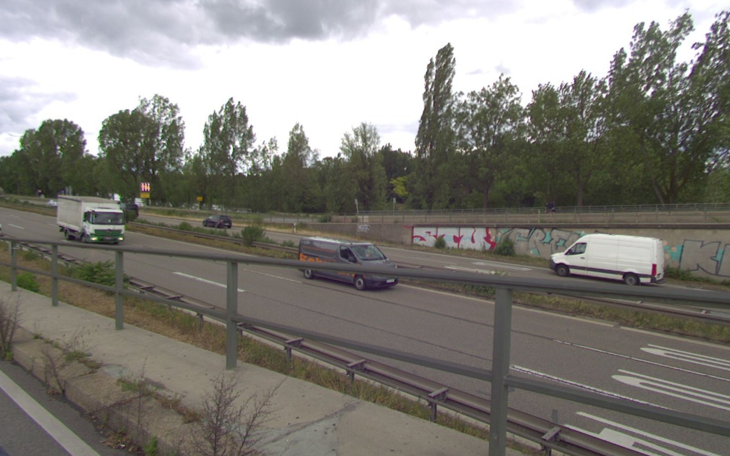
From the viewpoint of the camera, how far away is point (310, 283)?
2305 cm

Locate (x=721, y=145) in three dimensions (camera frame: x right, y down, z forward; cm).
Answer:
(2666, -599, 3547)

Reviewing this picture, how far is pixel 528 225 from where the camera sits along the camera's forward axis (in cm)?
3474

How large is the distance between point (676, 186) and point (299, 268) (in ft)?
117

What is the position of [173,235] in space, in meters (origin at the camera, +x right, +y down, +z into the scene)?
(-15.76, 0.58, 40.63)

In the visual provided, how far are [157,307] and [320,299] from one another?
5925 mm

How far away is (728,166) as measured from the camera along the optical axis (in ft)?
141

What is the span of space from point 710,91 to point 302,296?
1785 inches

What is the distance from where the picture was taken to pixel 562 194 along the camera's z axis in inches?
2186

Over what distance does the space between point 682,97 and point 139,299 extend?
128 feet

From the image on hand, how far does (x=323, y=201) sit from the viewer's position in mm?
78724

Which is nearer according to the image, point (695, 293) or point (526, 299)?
point (526, 299)

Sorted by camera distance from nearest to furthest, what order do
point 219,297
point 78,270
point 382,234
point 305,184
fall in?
1. point 219,297
2. point 78,270
3. point 382,234
4. point 305,184

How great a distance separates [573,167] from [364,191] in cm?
2923

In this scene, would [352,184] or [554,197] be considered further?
[352,184]

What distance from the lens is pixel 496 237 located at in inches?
1443

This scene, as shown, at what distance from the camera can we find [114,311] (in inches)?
630

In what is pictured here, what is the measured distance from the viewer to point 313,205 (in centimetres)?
7455

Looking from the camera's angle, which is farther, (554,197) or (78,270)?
(554,197)

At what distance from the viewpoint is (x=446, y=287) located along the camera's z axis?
2198cm

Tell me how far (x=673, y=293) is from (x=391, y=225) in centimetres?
2388

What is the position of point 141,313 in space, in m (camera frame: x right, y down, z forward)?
(-7.02, 2.60, 15.59)

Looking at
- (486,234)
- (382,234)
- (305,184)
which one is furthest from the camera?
(305,184)
